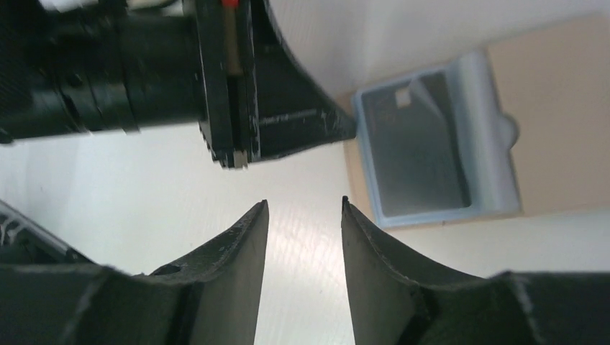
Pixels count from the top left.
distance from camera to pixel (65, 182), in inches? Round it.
approximately 15 inches

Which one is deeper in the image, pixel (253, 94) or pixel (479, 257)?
pixel (479, 257)

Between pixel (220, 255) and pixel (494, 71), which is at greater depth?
pixel (494, 71)

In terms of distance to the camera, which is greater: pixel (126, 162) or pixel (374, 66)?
pixel (126, 162)

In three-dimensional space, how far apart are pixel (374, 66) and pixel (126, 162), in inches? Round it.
approximately 11 inches

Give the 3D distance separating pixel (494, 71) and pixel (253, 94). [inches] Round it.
approximately 6 inches

